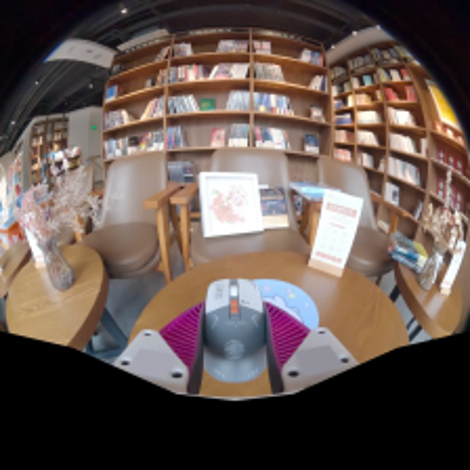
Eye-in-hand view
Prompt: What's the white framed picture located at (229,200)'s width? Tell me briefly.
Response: 27.4 cm

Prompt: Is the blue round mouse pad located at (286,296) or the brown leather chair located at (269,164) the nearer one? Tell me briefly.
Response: Going with the blue round mouse pad.

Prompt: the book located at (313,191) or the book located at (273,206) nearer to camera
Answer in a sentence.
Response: The book located at (313,191) is closer.

